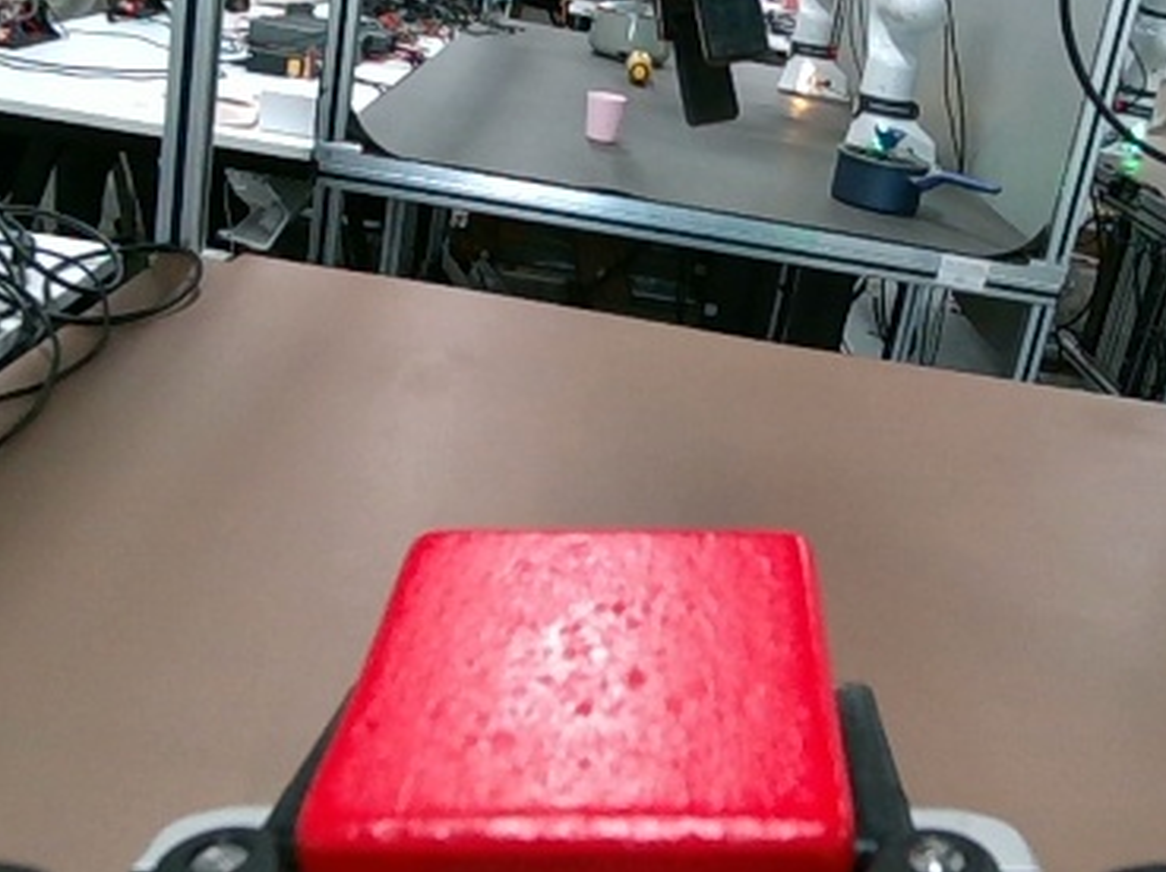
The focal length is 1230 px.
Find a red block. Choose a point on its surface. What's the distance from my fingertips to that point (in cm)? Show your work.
Where the fingertips would meet: pixel (609, 748), depth ≈ 16.4 cm
Red block: pixel (573, 823), depth ≈ 10.2 cm
Forward = object depth − fingertip depth = 10.2 − 16.4 = -6.2 cm
Right of the fingertips ≈ 0.1 cm
Down from the fingertips ≈ -1.7 cm
Distance = √(forward² + right² + down²) = √((-6.2)² + 0.1² + (-1.7)²) = 6.4 cm
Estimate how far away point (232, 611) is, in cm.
72.4
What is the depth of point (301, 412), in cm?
101.5
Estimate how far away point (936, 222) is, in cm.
247.1
